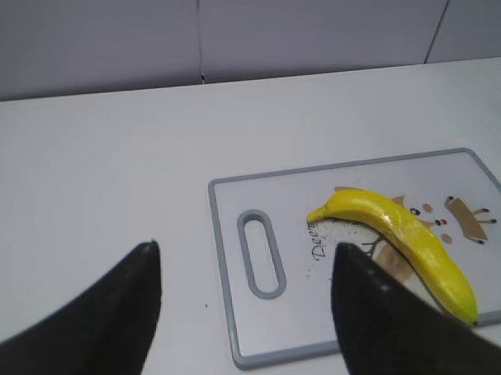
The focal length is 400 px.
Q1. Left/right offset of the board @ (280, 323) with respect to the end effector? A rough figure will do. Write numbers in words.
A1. Right: four centimetres

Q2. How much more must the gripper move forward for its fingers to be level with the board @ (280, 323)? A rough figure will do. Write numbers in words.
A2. Twenty-two centimetres

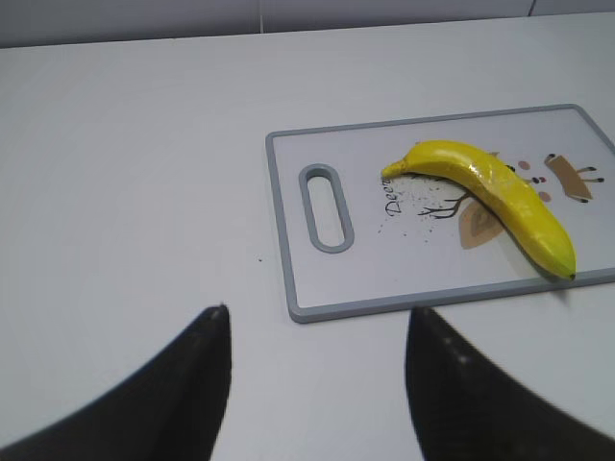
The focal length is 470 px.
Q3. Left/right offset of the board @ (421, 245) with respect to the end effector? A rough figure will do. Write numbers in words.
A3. Right: nine centimetres

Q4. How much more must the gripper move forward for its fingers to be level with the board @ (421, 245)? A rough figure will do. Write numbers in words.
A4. Twenty-eight centimetres

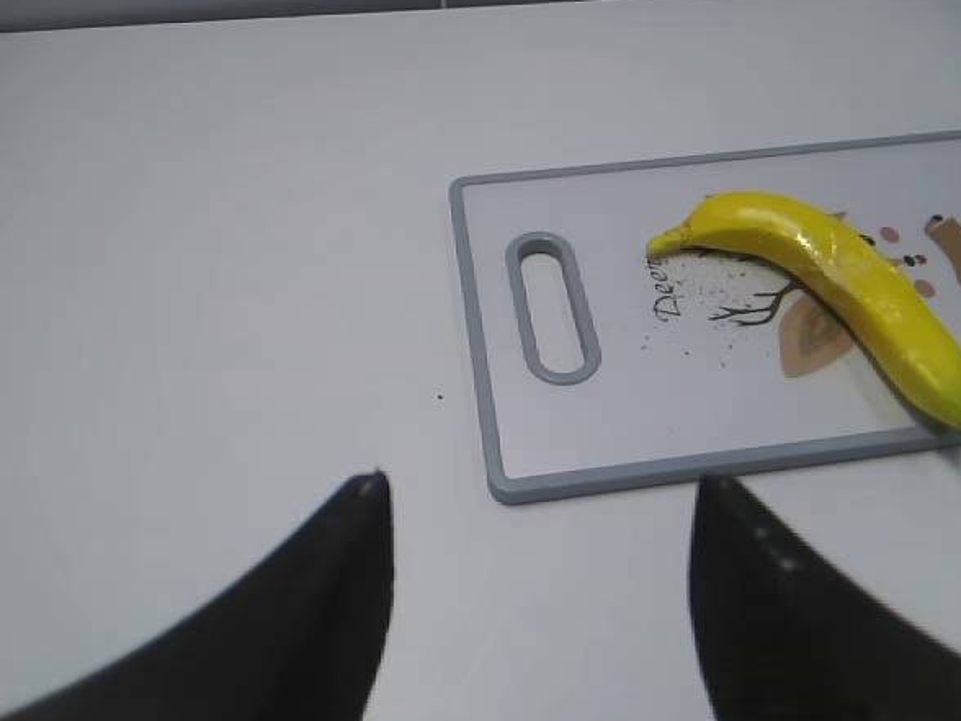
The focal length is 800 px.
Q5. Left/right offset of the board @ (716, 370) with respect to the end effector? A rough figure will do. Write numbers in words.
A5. Right: nine centimetres

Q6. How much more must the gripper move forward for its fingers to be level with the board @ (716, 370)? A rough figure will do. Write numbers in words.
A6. Twenty-eight centimetres

